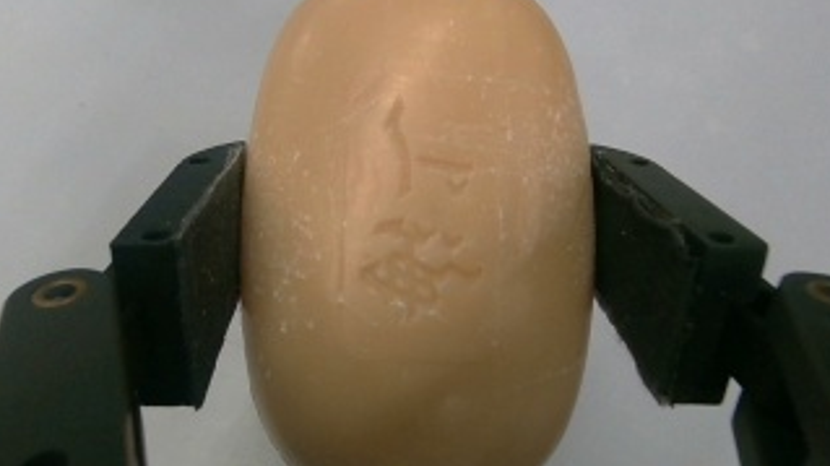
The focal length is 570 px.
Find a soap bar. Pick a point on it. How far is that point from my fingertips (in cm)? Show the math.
Where the fingertips would meet: pixel (402, 173), depth: about 10.8 cm
Soap bar: pixel (417, 183), depth: about 8.3 cm
Ahead = object depth - fingertip depth = 8.3 - 10.8 = -2.5 cm
Right of the fingertips: about 0.1 cm
Down from the fingertips: about 0.3 cm
Total distance = sqrt(ahead^2 + right^2 + down^2) = sqrt((-2.5)^2 + 0.1^2 + 0.3^2) = 2.5 cm
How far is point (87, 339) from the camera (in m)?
0.06
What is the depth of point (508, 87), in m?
0.09
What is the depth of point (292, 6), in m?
0.19
